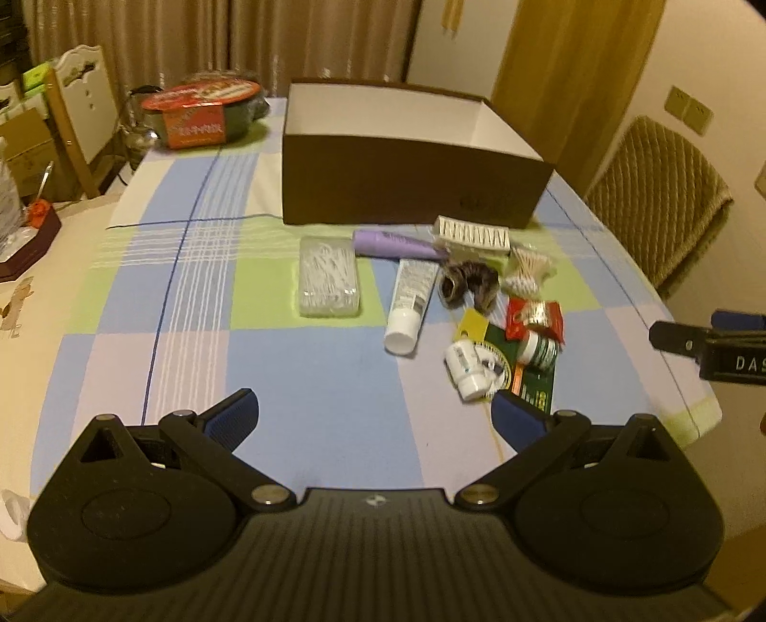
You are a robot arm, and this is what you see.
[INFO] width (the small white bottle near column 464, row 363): 1 inch
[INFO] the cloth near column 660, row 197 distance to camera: 28 inches
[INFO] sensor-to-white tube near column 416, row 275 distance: 14 inches
